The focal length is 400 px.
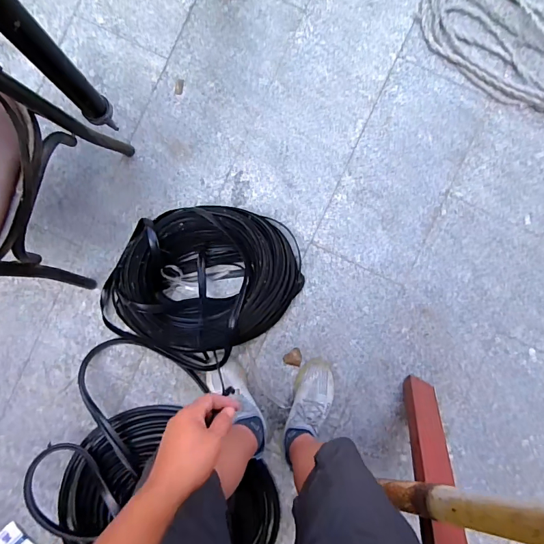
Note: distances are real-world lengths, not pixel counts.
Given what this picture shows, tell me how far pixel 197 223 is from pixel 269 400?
0.530 meters

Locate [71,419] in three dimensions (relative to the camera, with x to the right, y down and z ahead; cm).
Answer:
(-56.7, 41.7, 112.5)

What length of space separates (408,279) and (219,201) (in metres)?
0.581

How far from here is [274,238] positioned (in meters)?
1.010

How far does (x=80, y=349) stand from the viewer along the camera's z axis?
1.114 meters

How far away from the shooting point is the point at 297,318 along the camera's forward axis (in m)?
1.122

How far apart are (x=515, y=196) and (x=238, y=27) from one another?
3.040 ft

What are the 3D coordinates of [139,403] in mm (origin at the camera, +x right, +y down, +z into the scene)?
(-374, 372, 1126)

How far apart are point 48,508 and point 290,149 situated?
1198mm

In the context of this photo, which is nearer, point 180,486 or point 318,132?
point 180,486

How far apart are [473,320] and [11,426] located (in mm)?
1337

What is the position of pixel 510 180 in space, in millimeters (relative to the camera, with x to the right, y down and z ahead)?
(676, -259, 1129)

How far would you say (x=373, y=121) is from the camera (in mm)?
1137

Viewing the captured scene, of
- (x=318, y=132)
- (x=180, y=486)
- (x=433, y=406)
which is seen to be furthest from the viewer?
(x=318, y=132)

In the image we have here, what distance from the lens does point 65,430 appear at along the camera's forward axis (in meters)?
1.128

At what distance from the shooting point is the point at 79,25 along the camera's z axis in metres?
1.140

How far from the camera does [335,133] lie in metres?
1.136

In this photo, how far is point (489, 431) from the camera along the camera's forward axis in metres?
1.124

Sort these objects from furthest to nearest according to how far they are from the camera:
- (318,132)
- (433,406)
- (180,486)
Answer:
(318,132) → (433,406) → (180,486)

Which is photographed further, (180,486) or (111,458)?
(111,458)

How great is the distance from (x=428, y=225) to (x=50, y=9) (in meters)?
1.247

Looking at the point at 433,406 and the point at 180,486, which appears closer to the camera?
the point at 180,486

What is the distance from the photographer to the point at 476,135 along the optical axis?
113.1 cm
